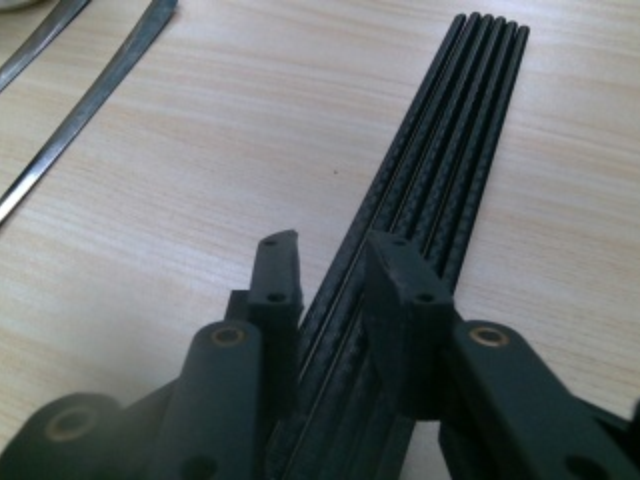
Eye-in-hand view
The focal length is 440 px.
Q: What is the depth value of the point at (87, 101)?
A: The depth is 0.149 metres.
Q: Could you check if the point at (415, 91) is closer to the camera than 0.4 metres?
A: Yep
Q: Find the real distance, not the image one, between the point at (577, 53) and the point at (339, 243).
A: Just about 0.122 metres.
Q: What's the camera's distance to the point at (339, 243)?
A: That's 0.129 metres.
